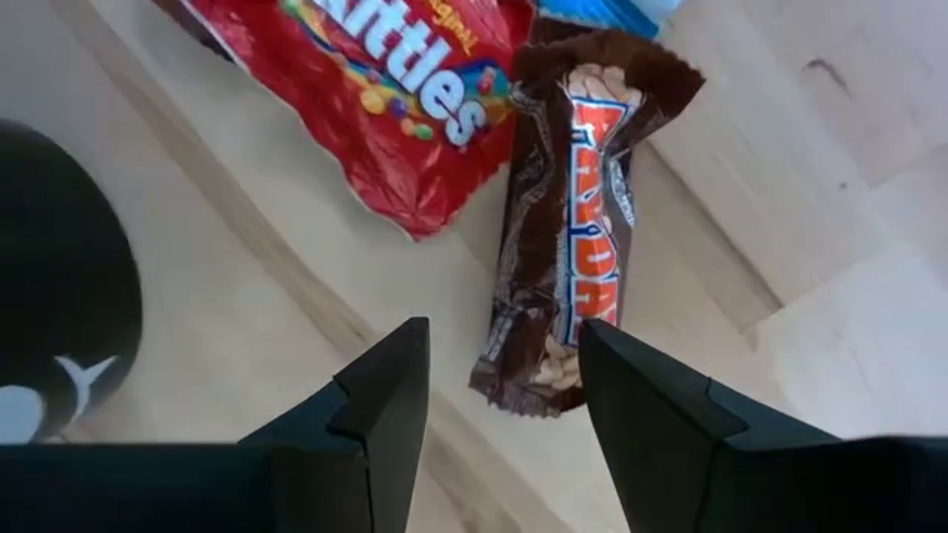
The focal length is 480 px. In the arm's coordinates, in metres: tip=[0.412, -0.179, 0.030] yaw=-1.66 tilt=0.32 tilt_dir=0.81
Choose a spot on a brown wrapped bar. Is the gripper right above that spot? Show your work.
Brown wrapped bar: pixel (571, 245)
Spot straight below the gripper: (522, 337)
Gap right in the image ~ 0.011 m
Gap up in the image ~ 0.023 m
Image right, in the arm's axes = (cos(yaw), sin(yaw)) = (cos(-1.66), sin(-1.66)) = (-0.089, -0.996)
Image up, in the arm's axes = (-sin(yaw), cos(yaw)) = (0.996, -0.089)
Move = gap right * image right + gap up * image up = 0.011 * (-0.089, -0.996) + 0.023 * (0.996, -0.089) = (0.022, -0.013) m
Goal = tip + move = (0.412, -0.179) + (0.022, -0.013) = (0.434, -0.192) m
Length of the move = sqrt(0.022**2 + (-0.013)**2) = 0.026 m
Lined up (within 0.02 m)? 0.026 >= 0.02, so no
